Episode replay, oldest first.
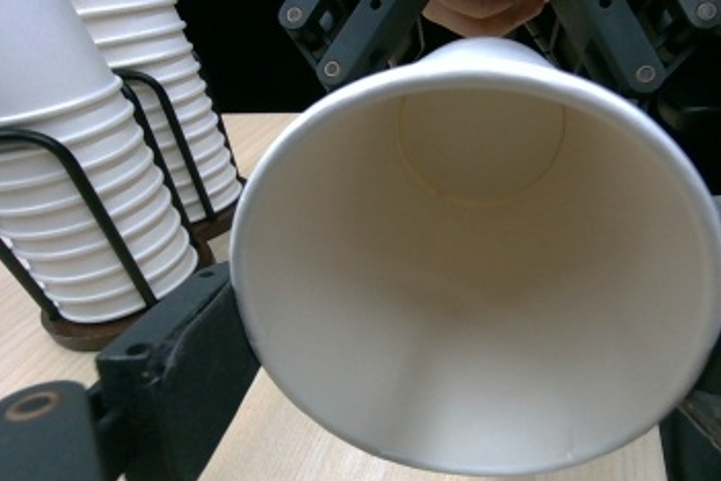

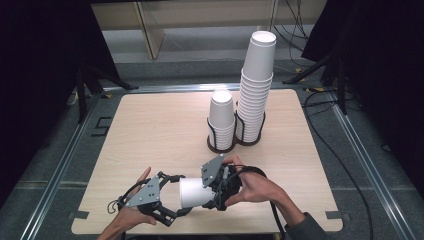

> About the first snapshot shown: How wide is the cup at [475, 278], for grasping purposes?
77 millimeters.
